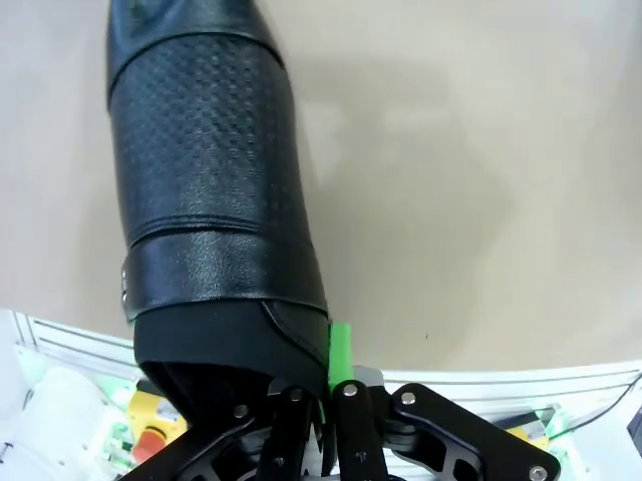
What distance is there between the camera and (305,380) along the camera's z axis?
10.6 cm

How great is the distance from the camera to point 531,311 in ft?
0.687

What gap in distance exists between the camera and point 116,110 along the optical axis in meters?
0.119

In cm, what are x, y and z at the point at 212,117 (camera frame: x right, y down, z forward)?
(-3.6, -4.2, 11.0)

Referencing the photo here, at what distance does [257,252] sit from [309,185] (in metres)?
0.083

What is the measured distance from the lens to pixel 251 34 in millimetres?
122

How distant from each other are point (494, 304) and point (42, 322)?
1.742 ft

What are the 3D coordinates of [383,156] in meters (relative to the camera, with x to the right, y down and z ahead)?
(0.030, -0.044, 0.174)

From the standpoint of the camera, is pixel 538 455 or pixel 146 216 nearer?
pixel 538 455

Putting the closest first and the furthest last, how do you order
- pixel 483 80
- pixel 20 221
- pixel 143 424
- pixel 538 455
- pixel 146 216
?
1. pixel 538 455
2. pixel 146 216
3. pixel 483 80
4. pixel 20 221
5. pixel 143 424

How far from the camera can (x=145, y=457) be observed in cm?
34.0

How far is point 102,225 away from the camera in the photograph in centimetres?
19.0

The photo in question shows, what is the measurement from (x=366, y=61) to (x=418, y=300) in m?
0.133

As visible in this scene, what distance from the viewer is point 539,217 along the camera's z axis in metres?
0.184

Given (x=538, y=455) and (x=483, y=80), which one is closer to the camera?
(x=538, y=455)

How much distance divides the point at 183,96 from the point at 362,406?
114 mm

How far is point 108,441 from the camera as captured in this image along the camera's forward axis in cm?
38.4

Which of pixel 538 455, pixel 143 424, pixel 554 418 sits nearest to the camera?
pixel 538 455

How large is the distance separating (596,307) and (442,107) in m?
0.184

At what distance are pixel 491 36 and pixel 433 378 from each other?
1.223 ft

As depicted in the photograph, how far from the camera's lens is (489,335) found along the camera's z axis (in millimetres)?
216

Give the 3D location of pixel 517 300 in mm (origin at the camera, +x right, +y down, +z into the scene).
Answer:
(122, 34, 206)
